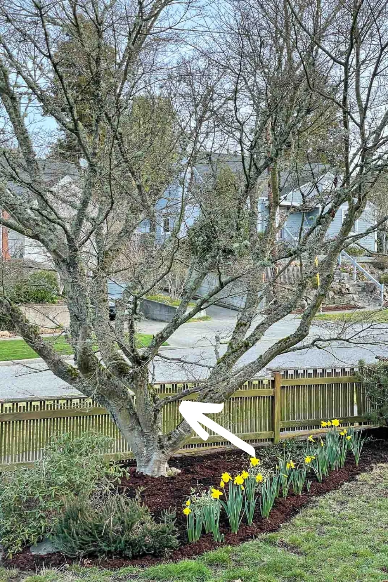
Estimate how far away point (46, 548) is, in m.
3.771
